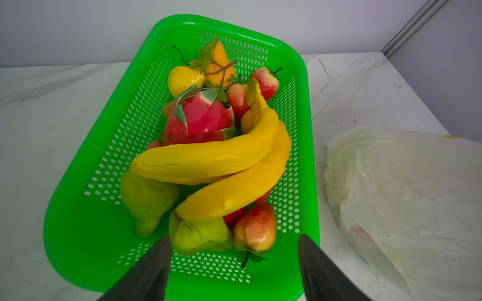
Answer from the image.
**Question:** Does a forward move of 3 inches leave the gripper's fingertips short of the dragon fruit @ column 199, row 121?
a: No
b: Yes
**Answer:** b

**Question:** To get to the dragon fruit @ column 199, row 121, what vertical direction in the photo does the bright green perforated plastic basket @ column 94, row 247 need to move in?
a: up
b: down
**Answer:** a

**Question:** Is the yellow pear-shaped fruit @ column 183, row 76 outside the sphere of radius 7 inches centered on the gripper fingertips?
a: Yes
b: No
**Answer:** a

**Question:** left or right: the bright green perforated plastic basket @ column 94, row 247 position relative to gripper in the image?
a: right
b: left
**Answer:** b

